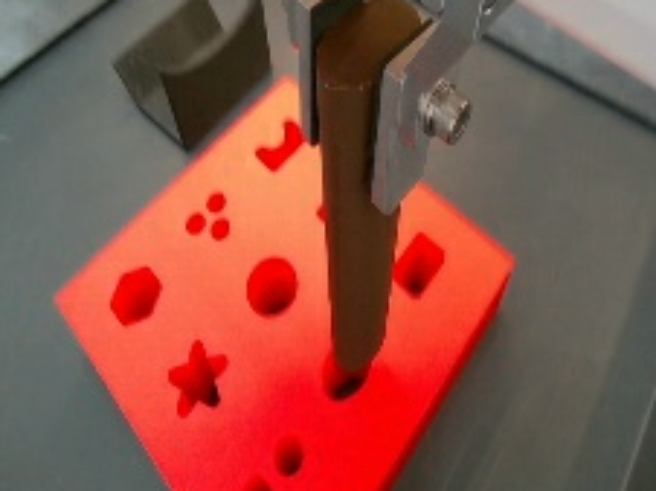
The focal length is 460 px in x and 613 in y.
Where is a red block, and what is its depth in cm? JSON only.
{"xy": [280, 472], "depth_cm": 26.4}
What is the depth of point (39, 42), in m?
0.518
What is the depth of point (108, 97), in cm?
48.3
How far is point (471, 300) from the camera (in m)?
0.299
